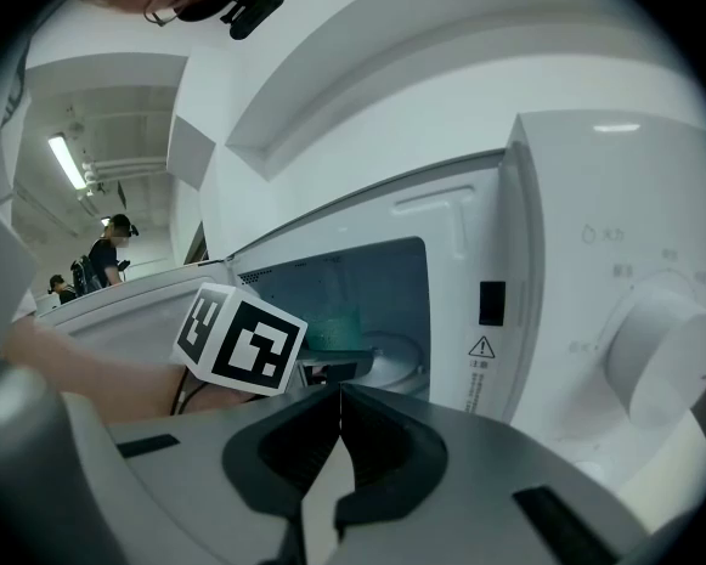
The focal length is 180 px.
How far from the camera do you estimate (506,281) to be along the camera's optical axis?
67mm

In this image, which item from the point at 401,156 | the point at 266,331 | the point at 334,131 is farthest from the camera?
the point at 334,131

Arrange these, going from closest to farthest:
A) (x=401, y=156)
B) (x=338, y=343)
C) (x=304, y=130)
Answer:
(x=338, y=343) → (x=401, y=156) → (x=304, y=130)

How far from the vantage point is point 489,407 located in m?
0.08

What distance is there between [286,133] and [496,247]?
2.329 feet

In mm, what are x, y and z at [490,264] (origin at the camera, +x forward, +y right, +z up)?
(71, 61, 9)

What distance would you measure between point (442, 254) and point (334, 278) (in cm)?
37.9

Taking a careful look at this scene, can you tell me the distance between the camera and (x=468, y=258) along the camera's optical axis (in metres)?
0.08

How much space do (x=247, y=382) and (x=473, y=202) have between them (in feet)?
0.54

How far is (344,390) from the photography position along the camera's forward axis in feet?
0.31

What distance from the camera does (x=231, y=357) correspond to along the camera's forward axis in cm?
10.0

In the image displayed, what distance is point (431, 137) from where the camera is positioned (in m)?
0.29

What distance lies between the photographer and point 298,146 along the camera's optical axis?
1.593 ft

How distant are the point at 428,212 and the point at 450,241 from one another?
0.058 feet

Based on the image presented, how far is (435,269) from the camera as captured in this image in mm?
90

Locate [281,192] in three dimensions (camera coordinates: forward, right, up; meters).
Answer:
(0.578, -0.245, 0.313)

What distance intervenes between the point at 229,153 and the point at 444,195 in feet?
2.52

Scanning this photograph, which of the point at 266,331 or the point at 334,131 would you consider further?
the point at 334,131

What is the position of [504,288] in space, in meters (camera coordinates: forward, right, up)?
(0.068, 0.067, -0.002)

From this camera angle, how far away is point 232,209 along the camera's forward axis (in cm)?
53.1

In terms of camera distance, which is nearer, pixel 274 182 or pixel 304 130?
pixel 304 130

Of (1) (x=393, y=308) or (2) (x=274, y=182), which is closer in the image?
(1) (x=393, y=308)

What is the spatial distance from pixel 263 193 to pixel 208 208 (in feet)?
0.83
